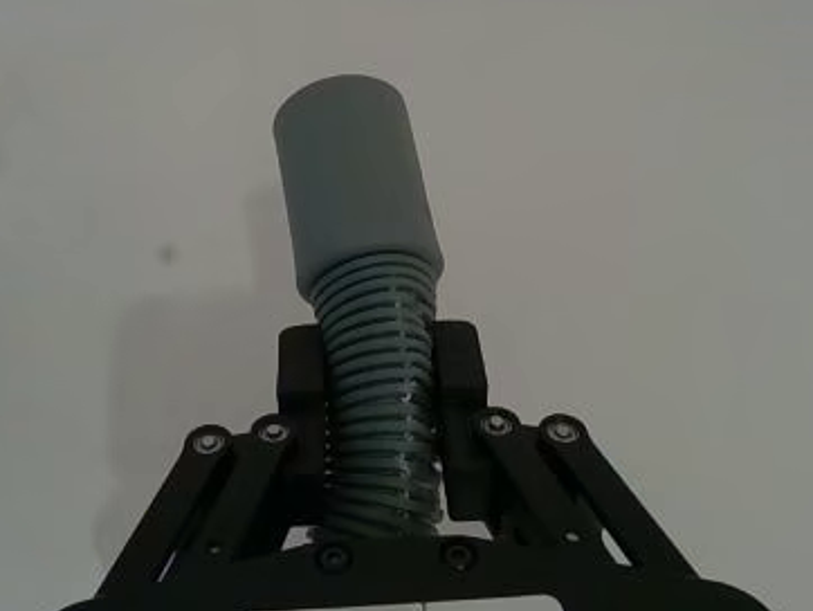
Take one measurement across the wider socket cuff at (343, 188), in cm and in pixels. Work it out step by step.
Actual span: about 2.7 cm
Opposite edges: (286, 197), (421, 176)
Apparent span = sqrt((421 - 286)^2 + (197 - 176)^2) = 137 px
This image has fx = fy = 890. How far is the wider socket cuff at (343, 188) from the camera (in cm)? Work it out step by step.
Distance = focal length * actual span / apparent span = 890 * 2.7 / 137 = 17.5 cm
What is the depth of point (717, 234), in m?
0.217
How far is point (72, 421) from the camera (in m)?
0.194
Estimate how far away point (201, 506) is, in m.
0.141
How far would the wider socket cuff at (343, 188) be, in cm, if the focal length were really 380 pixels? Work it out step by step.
Distance = focal length * actual span / apparent span = 380 * 2.7 / 137 = 7.5 cm
